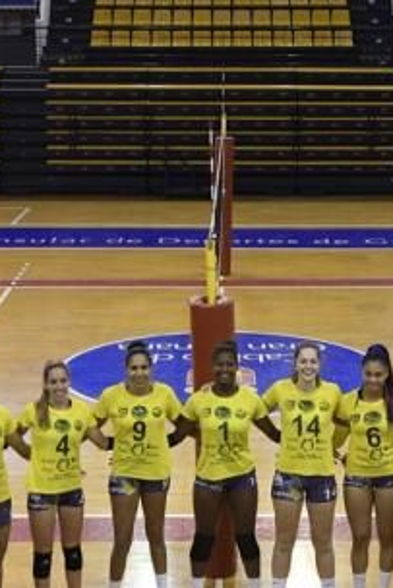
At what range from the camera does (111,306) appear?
14.9 m

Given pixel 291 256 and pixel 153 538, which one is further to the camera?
pixel 291 256

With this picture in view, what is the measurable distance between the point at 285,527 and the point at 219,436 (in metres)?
0.67

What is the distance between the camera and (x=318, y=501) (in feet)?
22.9

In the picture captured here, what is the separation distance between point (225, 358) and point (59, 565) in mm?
2186

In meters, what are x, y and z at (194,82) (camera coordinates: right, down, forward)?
(-0.03, -4.15, 24.18)

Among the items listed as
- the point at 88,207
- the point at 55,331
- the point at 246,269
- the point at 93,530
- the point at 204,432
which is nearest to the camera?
the point at 204,432

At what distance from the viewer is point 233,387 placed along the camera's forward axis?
278 inches

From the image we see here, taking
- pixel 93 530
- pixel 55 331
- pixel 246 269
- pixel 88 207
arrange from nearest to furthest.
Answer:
pixel 93 530, pixel 55 331, pixel 246 269, pixel 88 207

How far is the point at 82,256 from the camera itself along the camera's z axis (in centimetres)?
1810

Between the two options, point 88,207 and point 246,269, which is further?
point 88,207

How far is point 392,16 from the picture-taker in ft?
86.2

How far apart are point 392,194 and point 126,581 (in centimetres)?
1686

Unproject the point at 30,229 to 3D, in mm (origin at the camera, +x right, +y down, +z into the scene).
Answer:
(-2732, -1057, 20211)

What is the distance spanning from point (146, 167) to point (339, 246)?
20.1ft

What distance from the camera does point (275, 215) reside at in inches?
845

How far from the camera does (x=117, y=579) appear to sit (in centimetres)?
718

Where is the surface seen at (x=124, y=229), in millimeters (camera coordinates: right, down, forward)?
(-1172, -1058, 20133)

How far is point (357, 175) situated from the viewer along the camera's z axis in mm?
23781

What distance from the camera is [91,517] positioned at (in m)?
8.94

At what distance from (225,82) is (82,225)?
17.1 ft

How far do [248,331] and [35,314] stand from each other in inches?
104

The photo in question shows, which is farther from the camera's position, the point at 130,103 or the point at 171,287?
the point at 130,103
